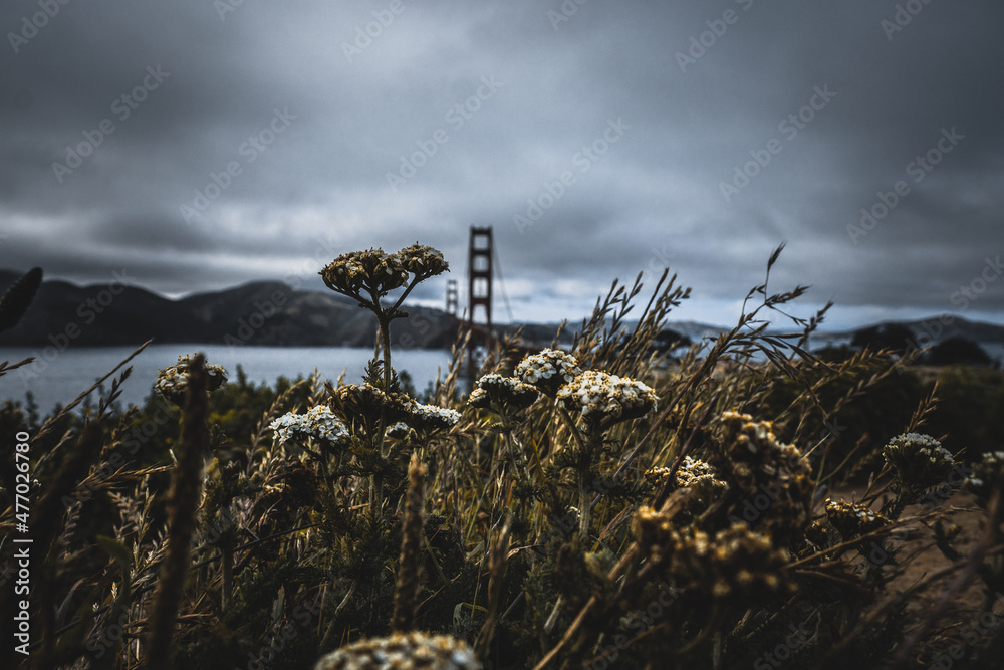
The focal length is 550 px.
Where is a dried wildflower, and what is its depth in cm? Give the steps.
Location: (713, 557)
Edge pixels: (635, 533), (791, 584)
Size in the image = √((791 - 635)² + (584 - 533)²) = 164 px
Physical size ≈ 6.9 cm
Depth = focal length × physical size / size in the image = 550 × 6.9 / 164 = 23.1 cm
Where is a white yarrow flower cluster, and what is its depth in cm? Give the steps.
Location: (606, 397)
Edge pixels: (558, 393), (657, 401)
Size in the image = √((657 - 558)² + (401 - 393)²) = 99 px
Physical size ≈ 6.4 cm
Depth = focal length × physical size / size in the image = 550 × 6.4 / 99 = 35.6 cm
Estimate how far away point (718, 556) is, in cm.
22.6
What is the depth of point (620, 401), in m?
0.343
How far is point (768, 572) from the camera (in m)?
0.233
